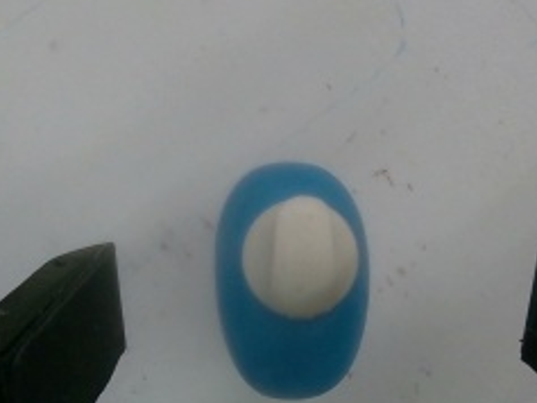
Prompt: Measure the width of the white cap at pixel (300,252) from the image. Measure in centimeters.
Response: 3 cm

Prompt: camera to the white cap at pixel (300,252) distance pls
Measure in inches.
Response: 5 in

